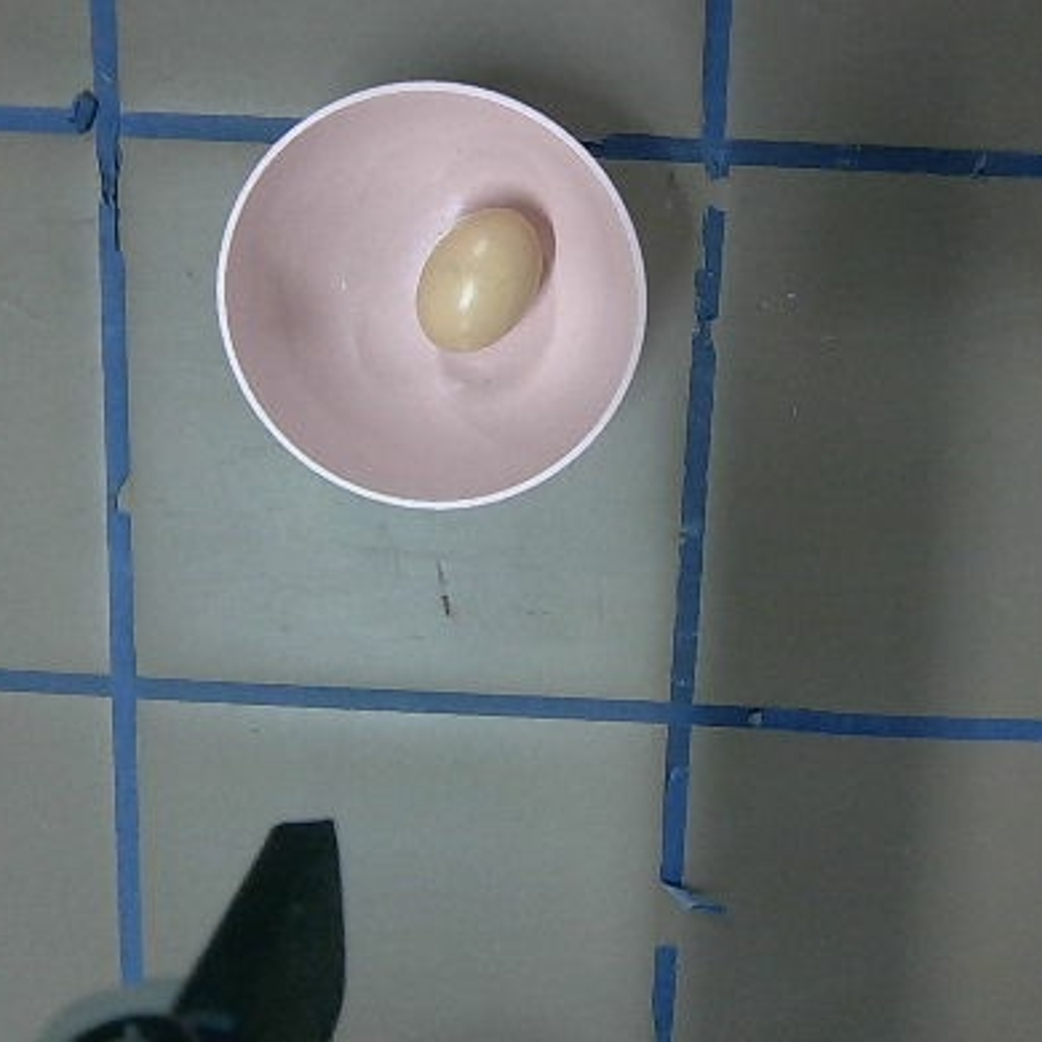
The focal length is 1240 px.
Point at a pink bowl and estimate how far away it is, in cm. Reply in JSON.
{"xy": [412, 426], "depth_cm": 47.5}
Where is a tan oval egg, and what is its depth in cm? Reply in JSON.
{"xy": [479, 281], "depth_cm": 46.0}
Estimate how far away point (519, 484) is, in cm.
44.1
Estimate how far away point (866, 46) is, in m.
0.48
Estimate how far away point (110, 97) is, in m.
0.49
